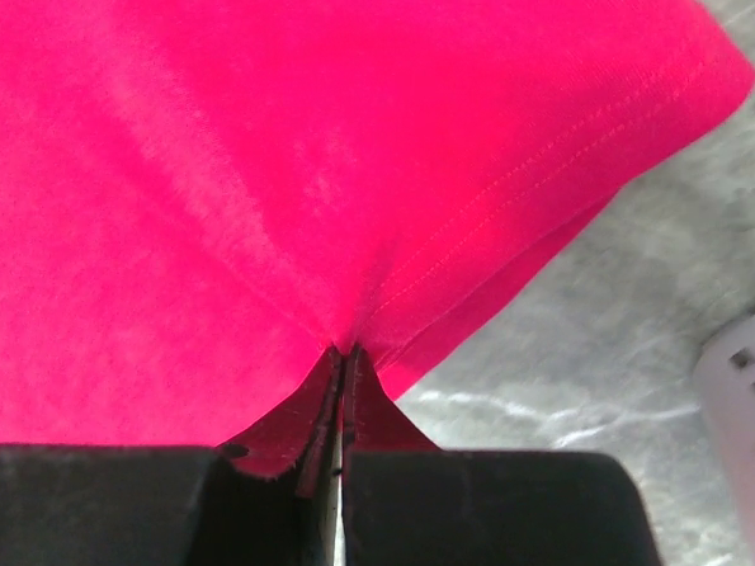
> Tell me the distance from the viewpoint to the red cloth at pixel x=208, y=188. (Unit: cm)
It's roughly 13.7cm from the lens.
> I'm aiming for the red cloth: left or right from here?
Pretty sure it's left.
